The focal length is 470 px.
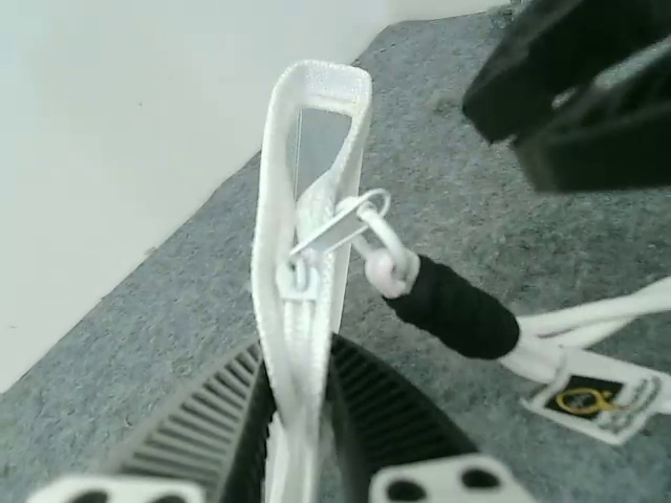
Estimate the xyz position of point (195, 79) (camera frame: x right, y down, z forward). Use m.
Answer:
(-0.173, -0.215, 0.584)

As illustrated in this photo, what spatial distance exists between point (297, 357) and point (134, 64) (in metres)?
0.518

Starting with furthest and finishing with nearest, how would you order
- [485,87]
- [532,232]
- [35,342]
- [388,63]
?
[388,63] > [35,342] > [532,232] > [485,87]

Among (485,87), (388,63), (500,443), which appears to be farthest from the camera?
(388,63)

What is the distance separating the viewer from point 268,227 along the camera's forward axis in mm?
119

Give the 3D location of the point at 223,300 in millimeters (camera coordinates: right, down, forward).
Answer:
(-106, 43, 446)

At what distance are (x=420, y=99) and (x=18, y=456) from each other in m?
0.549

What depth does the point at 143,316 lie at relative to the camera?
48.0 centimetres

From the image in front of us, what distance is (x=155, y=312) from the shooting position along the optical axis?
0.477 m

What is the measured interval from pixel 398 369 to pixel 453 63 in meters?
0.459

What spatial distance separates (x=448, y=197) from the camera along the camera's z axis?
420mm

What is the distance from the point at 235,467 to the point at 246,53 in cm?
63.8

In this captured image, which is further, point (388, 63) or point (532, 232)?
point (388, 63)

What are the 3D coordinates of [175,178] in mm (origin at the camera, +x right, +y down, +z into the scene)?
(-199, -94, 587)

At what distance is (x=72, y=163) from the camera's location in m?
0.494

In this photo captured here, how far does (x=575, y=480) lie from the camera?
0.224 meters

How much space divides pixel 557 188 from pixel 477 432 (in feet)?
0.725

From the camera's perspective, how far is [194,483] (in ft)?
0.254

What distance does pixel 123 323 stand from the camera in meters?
0.486

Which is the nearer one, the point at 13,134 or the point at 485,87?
the point at 485,87

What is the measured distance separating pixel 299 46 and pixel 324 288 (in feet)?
2.176

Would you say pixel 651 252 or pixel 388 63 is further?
pixel 388 63

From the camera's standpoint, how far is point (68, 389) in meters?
0.439
